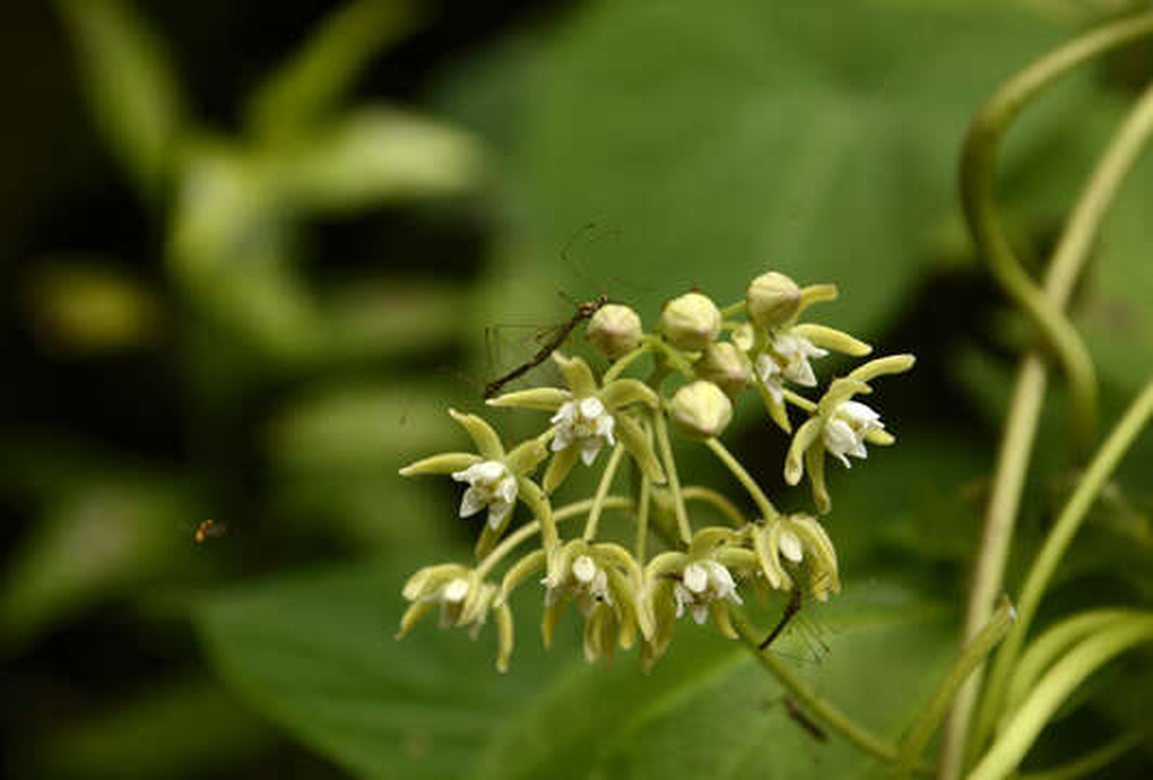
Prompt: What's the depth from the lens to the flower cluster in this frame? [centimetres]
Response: About 13.0 cm

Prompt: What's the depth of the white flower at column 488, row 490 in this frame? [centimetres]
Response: About 12.7 cm

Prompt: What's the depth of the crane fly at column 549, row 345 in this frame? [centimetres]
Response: About 13.5 cm

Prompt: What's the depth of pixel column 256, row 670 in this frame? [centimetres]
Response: About 19.4 cm

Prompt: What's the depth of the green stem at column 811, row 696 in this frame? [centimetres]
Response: About 13.4 cm

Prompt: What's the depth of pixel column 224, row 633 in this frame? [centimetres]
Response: About 20.0 cm

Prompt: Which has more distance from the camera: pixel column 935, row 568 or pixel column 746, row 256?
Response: Pixel column 746, row 256

